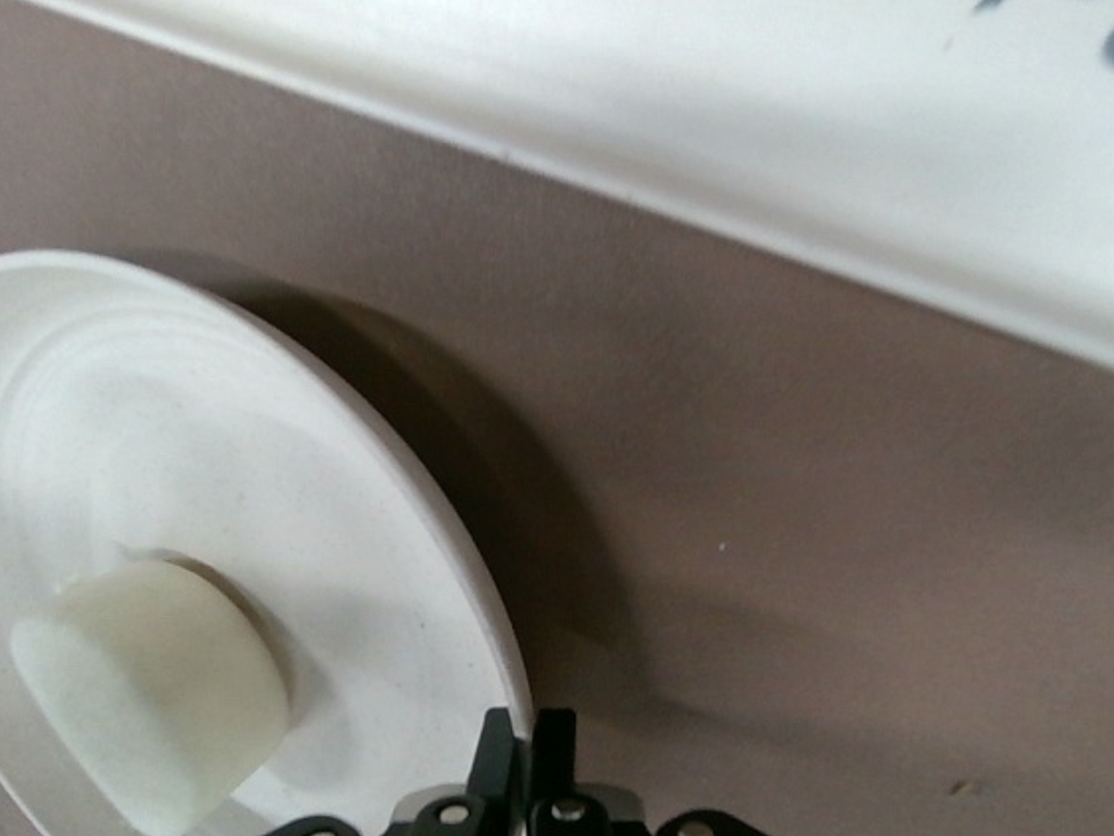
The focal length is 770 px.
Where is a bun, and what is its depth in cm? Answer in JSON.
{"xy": [141, 696], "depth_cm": 16.6}
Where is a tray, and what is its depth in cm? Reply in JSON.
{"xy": [775, 112], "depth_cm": 12.0}
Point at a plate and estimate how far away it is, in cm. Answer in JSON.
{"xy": [241, 431], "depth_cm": 16.8}
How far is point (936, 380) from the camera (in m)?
0.126
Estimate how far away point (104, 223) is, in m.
0.189
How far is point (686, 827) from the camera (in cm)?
11.1
